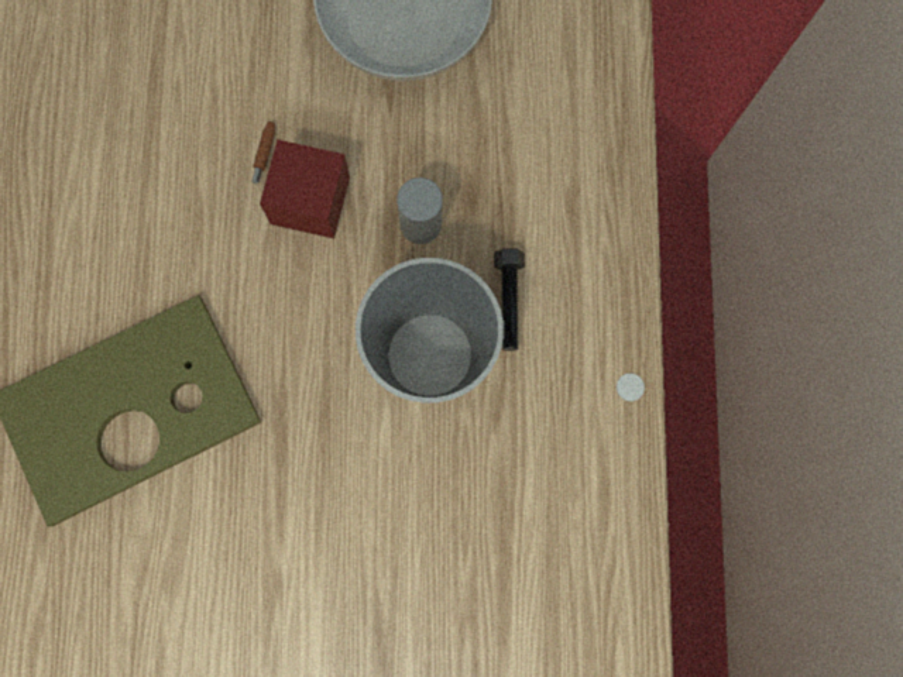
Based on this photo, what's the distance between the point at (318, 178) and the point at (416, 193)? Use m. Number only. 0.067
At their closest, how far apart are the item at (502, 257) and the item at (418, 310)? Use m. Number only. 0.016
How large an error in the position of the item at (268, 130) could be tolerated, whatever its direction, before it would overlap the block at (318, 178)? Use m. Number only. 0.013
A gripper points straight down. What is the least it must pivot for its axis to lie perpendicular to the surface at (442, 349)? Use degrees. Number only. 0
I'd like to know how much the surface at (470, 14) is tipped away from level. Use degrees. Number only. 37
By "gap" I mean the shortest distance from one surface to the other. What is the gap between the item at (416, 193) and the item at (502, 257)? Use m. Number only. 0.040
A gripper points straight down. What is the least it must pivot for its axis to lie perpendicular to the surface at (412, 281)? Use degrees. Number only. 82
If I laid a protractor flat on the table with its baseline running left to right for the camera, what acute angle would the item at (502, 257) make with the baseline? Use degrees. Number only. 90
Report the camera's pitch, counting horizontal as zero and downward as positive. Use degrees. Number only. 79
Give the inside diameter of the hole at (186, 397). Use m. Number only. 0.021
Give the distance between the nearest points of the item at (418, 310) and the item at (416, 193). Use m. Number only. 0.040
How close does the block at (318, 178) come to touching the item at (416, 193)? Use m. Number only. 0.041
